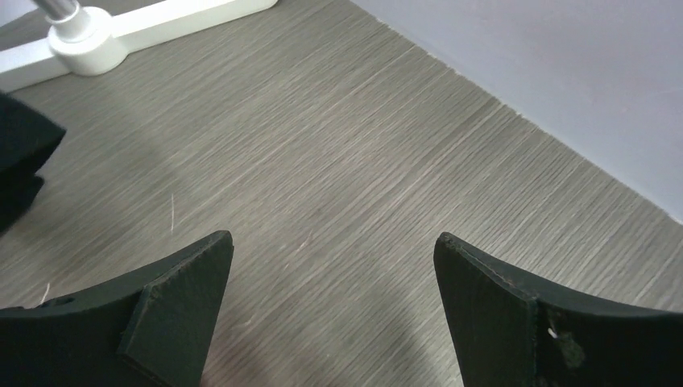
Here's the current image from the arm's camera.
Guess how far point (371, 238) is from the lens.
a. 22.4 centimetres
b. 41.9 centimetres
a
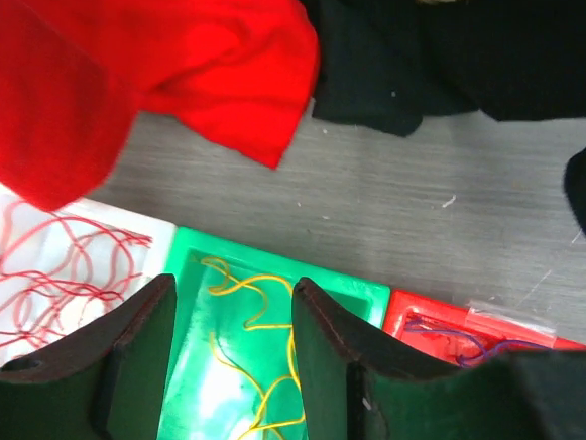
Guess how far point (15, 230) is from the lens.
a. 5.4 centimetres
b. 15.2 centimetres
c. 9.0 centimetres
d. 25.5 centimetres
d
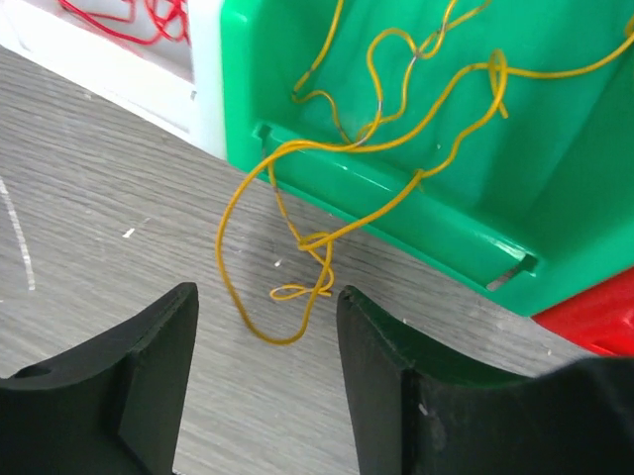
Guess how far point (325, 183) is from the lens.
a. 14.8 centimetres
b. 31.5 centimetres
a
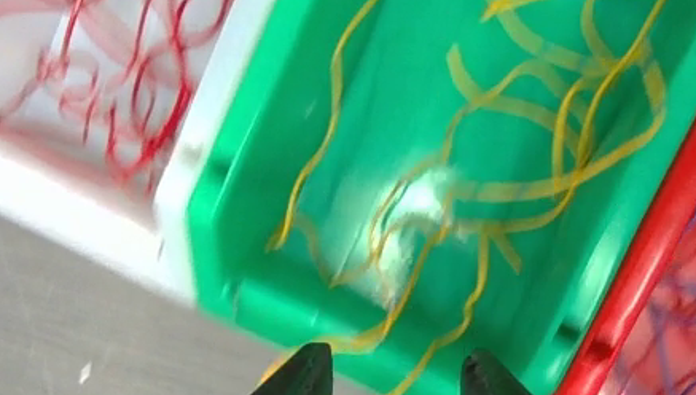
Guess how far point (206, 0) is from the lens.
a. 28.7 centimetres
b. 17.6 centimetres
a
